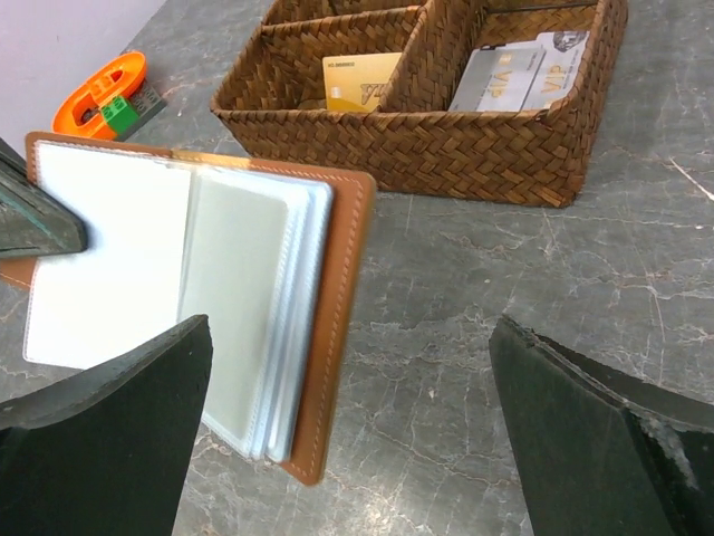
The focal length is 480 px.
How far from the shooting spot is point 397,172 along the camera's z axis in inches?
12.79

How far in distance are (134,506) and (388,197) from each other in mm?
285

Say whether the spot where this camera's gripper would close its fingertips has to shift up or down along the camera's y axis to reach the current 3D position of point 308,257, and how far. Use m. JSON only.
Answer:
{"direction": "up", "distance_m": 0.021}

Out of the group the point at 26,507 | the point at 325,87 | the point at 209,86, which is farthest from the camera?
the point at 209,86

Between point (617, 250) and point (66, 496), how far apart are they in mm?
277

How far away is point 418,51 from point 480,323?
180 mm

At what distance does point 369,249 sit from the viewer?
13.29 inches

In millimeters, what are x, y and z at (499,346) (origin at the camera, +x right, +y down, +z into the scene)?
(41, 23, 140)

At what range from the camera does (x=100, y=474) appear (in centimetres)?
8.4

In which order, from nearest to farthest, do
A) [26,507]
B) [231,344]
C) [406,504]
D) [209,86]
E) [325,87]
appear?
[26,507] < [231,344] < [406,504] < [325,87] < [209,86]

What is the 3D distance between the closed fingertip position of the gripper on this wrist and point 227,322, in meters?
0.049

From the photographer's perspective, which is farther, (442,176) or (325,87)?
(325,87)

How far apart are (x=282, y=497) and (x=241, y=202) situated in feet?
0.619

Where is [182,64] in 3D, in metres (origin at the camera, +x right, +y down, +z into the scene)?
(-0.214, -0.250, 0.588)

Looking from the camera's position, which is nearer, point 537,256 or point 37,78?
point 537,256

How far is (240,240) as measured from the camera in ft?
0.549

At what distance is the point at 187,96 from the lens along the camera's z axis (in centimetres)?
54.3

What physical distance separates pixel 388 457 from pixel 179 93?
0.478 metres

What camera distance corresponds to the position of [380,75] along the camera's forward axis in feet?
1.216

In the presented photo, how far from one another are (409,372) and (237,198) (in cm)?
16.0

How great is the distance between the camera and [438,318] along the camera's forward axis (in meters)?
0.292

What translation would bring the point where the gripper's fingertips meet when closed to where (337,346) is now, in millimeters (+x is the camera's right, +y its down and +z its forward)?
(-4, 7, 1)

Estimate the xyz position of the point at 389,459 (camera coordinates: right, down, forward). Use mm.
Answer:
(18, 104, 262)

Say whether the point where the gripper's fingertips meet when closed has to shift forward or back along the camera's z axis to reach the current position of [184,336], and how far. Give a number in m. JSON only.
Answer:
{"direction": "back", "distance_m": 0.025}

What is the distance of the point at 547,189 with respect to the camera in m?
0.285

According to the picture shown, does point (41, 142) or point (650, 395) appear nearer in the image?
point (650, 395)

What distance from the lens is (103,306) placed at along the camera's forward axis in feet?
0.657
